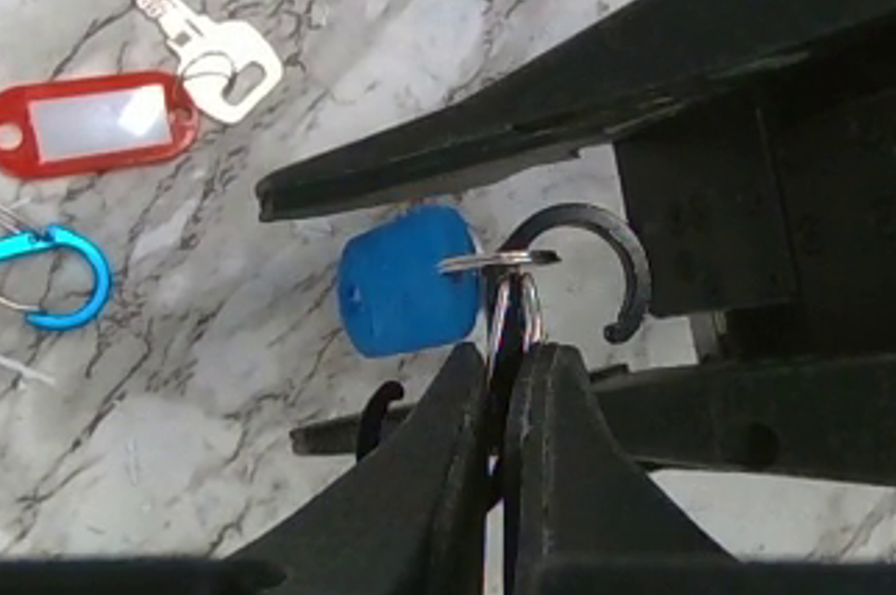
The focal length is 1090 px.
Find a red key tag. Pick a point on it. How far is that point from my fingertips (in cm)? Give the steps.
Where the fingertips would meet: at (511, 370), depth: about 14.9 cm
Red key tag: at (87, 123), depth: about 25.5 cm
Forward = object depth - fingertip depth = 25.5 - 14.9 = 10.6 cm
Right of the fingertips: about -10.5 cm
Down from the fingertips: about -4.4 cm
Total distance = sqrt(forward^2 + right^2 + down^2) = sqrt(10.6^2 + (-10.5)^2 + (-4.4)^2) = 15.6 cm
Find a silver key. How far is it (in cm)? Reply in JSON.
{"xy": [215, 51], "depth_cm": 27.0}
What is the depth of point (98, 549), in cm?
24.9
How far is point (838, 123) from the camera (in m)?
0.175
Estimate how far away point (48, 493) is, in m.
0.245
